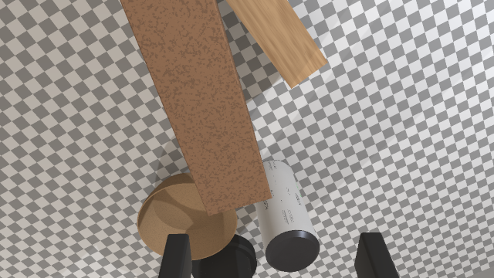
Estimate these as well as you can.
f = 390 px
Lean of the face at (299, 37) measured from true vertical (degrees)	90°
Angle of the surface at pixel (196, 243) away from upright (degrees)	19°
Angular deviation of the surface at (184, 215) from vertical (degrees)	90°
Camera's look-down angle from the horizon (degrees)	61°
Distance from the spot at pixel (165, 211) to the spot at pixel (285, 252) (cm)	18.8 cm
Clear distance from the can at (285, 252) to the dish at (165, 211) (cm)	2.4 cm
